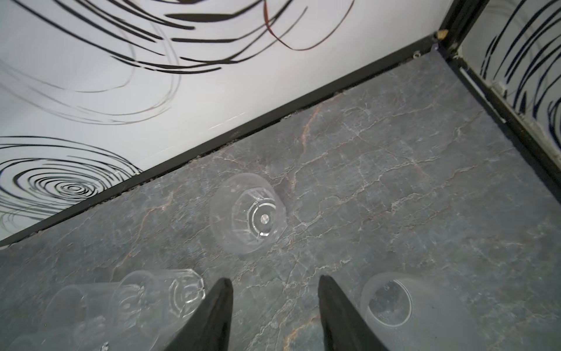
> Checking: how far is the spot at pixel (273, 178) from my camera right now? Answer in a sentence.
The distance between the lens and the spot at pixel (273, 178) is 0.317 metres.
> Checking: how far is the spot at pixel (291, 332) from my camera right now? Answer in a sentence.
The distance between the lens and the spot at pixel (291, 332) is 0.251 metres.
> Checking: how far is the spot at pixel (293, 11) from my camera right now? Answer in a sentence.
The distance between the lens and the spot at pixel (293, 11) is 0.240 metres.
